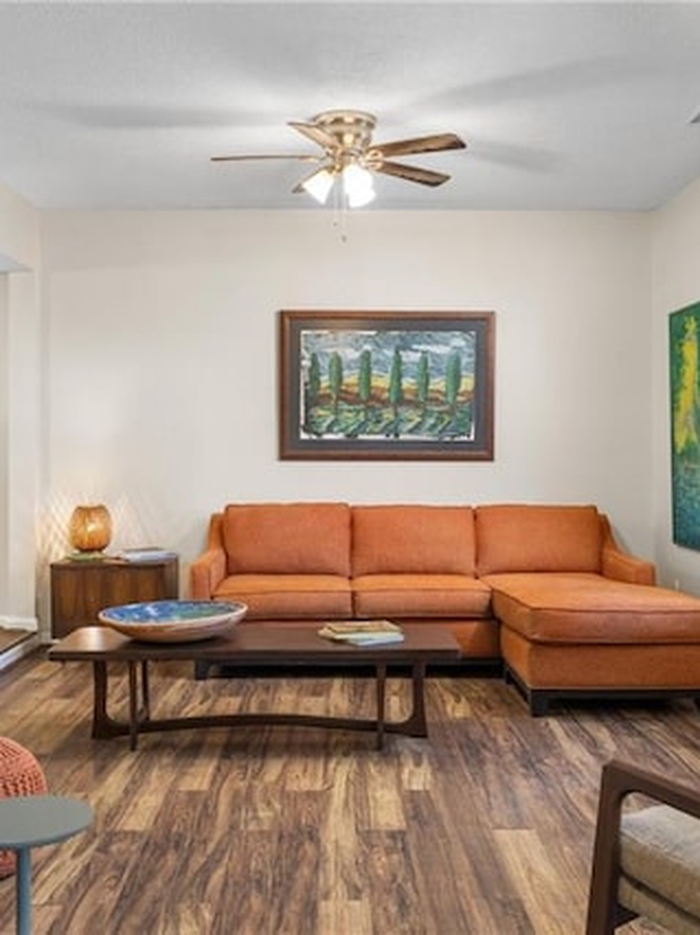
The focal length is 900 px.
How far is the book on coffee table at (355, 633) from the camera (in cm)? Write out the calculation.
Opposite edges: (318, 634), (403, 632)
Physical size ≈ 34.1 cm
Apparent size = √((403 - 318)² + (634 - 632)²) = 85 px
Distance from the camera = focal length · physical size / apparent size = 900 · 34.1 / 85 = 361.1 cm
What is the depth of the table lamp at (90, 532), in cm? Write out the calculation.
Opposite edges: (90, 504), (90, 554)
Physical size ≈ 29.3 cm
Apparent size = 554 - 504 = 50 px
Distance from the camera = focal length · physical size / apparent size = 900 · 29.3 / 50 = 527.4 cm
